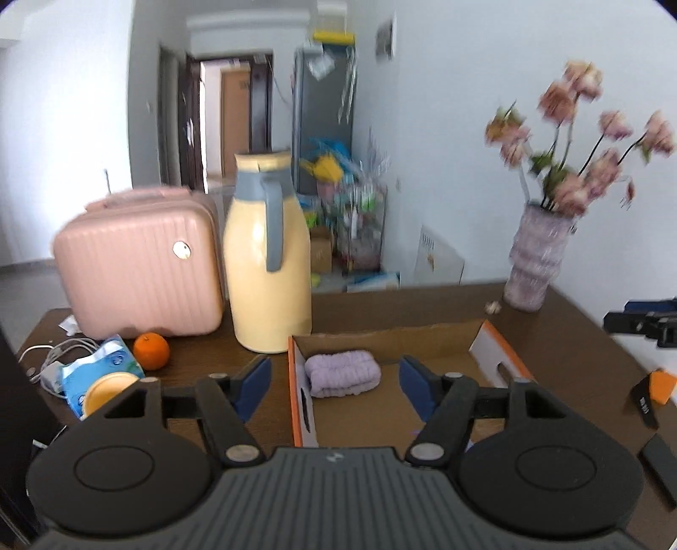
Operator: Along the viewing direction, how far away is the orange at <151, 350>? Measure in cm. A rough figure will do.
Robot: 43
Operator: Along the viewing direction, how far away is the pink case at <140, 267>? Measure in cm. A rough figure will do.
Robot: 43
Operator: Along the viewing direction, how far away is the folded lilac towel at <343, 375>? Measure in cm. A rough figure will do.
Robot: 43
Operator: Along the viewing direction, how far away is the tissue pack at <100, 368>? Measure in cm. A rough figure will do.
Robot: 35
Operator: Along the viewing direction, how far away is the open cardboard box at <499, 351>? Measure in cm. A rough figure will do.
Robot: 45
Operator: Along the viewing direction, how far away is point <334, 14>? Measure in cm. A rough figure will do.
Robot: 258
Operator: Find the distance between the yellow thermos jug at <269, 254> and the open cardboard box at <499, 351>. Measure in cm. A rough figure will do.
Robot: 38
